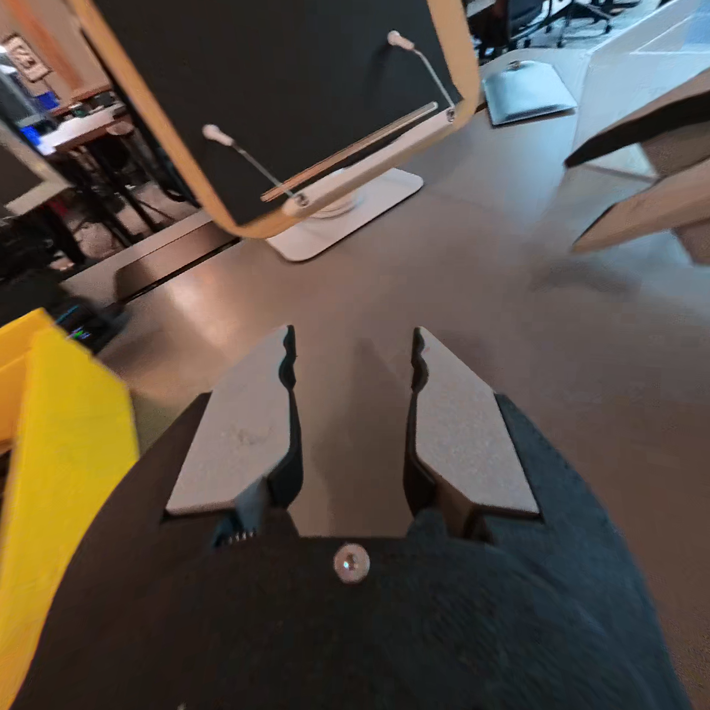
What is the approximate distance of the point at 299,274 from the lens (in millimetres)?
369

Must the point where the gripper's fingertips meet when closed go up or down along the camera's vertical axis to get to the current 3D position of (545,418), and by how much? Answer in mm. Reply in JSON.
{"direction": "down", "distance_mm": 58}

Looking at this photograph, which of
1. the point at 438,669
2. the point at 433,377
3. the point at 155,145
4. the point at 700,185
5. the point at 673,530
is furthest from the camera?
the point at 155,145

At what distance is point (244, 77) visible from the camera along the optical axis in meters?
0.258

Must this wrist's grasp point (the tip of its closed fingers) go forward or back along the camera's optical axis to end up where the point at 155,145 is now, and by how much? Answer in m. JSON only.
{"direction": "forward", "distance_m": 1.201}

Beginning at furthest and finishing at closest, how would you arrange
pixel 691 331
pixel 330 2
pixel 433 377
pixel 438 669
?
1. pixel 330 2
2. pixel 691 331
3. pixel 433 377
4. pixel 438 669

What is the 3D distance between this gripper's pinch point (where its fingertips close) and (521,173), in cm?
38.3

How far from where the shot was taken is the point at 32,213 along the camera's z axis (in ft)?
5.082

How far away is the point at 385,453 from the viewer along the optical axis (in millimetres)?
218

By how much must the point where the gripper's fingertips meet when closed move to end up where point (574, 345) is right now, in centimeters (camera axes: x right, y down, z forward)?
(17.2, 0.7, 8.0)

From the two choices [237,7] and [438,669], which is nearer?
[438,669]

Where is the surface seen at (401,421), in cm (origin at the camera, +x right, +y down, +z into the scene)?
(3.6, 5.1, 23.0)

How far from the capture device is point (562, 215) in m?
0.320

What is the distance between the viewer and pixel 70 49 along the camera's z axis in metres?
3.063

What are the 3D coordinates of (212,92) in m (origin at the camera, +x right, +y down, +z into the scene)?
(-0.120, -0.222, 0.252)

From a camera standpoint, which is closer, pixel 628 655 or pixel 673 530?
pixel 628 655

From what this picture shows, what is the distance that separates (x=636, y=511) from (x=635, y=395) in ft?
0.252

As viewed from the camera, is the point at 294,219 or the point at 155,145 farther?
the point at 155,145

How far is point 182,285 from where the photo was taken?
1.365 ft

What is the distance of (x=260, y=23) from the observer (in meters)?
0.255

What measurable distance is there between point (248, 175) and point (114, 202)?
11.988 feet

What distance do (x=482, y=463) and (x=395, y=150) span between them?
327mm

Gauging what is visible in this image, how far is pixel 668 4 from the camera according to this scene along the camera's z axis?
0.323 meters

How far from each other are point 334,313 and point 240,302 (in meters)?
0.130

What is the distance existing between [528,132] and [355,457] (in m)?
0.526

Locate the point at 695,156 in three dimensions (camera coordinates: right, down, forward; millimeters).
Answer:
(210, -122, 184)
